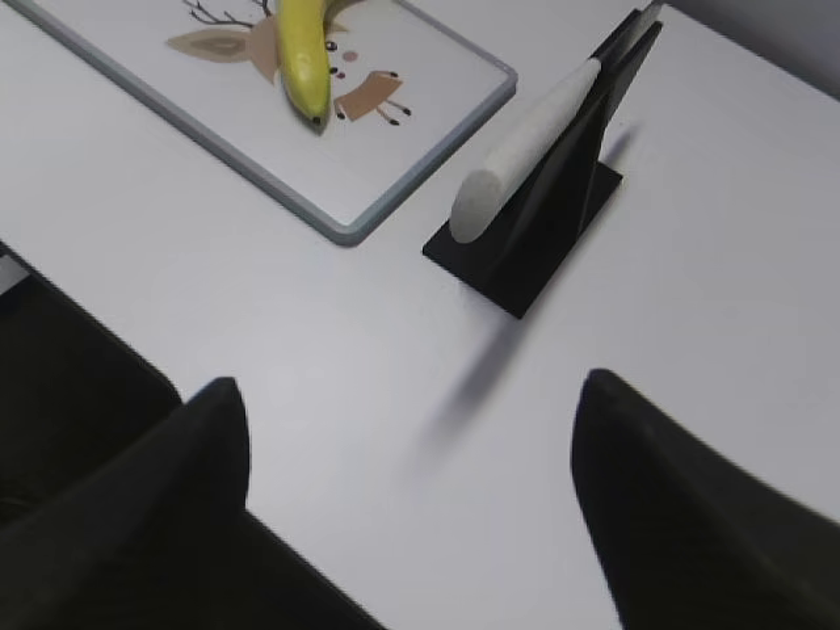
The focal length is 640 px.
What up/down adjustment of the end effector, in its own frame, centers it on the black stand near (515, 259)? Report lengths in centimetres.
Go 8.2 centimetres down.
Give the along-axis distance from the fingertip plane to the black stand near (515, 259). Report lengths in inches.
I'd say 11.4 inches.
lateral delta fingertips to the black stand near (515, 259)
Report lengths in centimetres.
7.0 centimetres right, more or less.
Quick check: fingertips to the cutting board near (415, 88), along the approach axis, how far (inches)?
About 15.9 inches.
